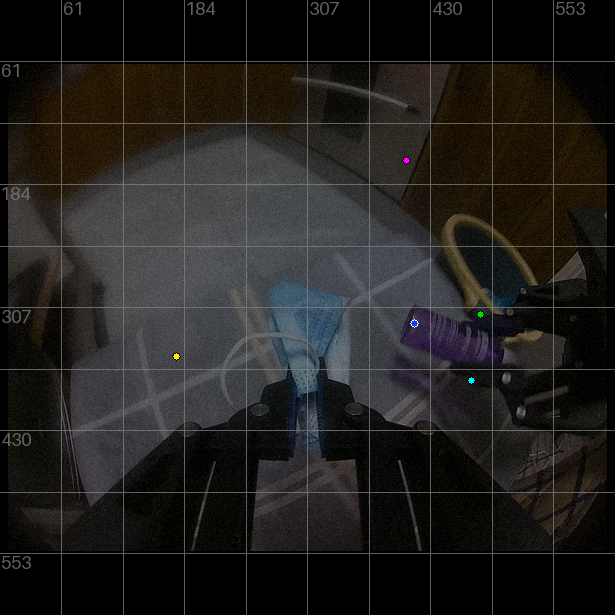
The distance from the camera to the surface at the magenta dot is 19 inches.
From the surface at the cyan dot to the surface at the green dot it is 3 inches.
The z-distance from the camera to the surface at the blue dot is 6 inches.
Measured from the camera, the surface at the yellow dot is 8 inches away.
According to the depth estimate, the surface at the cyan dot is 8 inches from the camera.
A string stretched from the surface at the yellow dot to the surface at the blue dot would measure 8 inches.
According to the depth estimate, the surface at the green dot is 9 inches from the camera.
